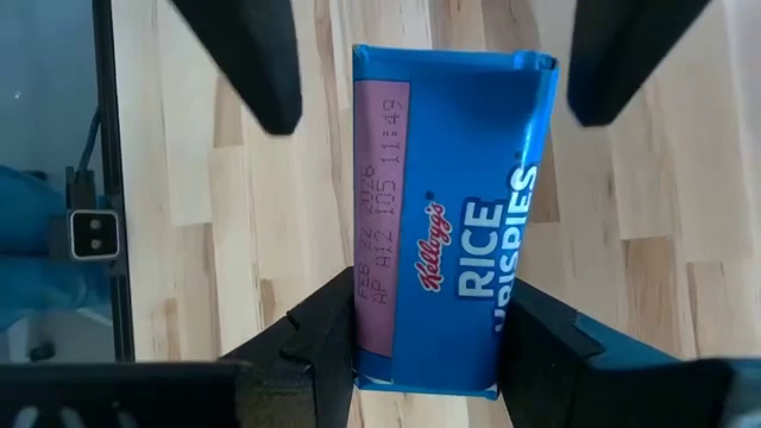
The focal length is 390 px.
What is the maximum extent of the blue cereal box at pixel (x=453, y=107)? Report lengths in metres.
About 0.070 metres.
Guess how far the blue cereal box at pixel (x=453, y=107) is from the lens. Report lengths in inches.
The depth is 2.9 inches.
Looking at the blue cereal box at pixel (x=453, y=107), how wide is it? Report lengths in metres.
Something like 0.034 metres.
